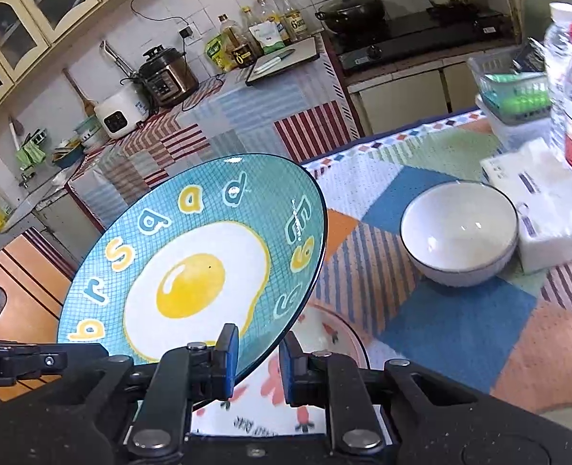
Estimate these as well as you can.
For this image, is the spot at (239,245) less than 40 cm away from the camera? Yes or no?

Yes

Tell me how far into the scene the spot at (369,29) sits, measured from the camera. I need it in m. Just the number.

1.214

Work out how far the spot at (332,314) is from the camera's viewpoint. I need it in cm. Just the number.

33.7

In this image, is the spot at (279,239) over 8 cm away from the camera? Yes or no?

Yes

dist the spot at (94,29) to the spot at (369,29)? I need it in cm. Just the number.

130.3

